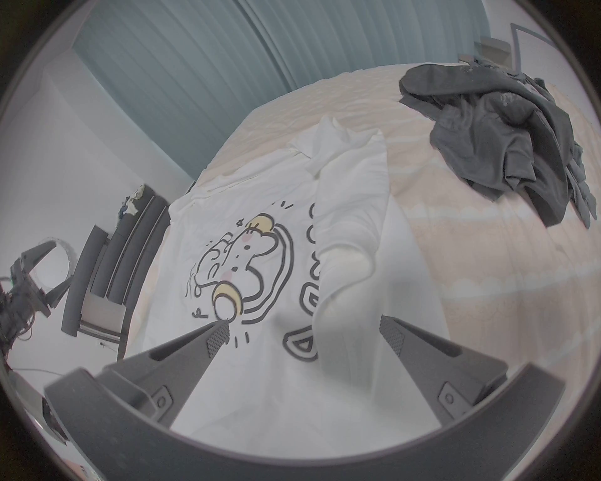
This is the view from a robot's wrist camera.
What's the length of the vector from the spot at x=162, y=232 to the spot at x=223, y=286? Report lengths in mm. 1861 mm or so.
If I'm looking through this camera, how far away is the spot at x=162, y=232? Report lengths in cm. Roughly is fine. It's 142 cm away.
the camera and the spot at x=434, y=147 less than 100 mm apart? no
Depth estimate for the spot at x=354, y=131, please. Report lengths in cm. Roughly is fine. 26 cm or so.
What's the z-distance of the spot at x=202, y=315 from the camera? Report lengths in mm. It's about 185 mm away.
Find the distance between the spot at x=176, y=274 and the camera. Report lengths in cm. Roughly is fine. 26 cm from the camera.
